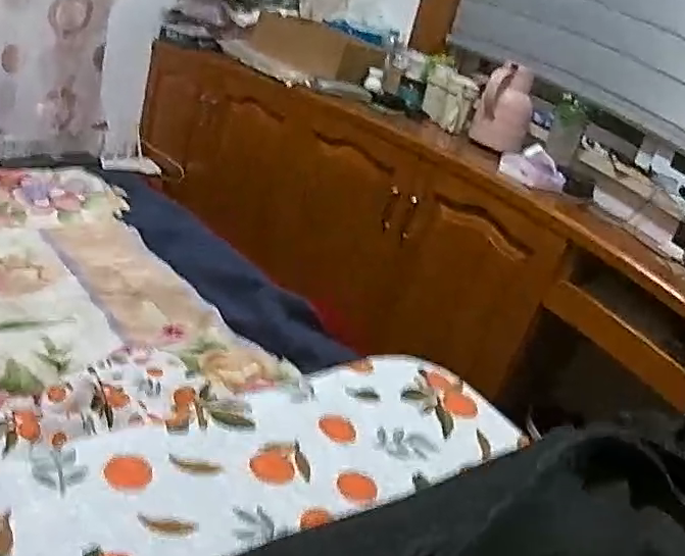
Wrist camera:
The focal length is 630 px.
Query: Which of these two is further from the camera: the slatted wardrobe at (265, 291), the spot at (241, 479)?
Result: Slatted wardrobe not found
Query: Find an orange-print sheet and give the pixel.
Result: (45, 543)
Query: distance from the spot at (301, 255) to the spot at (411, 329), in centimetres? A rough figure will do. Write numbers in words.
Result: Thirty-six centimetres
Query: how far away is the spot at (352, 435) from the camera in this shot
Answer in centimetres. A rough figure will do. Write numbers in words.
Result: Thirty centimetres
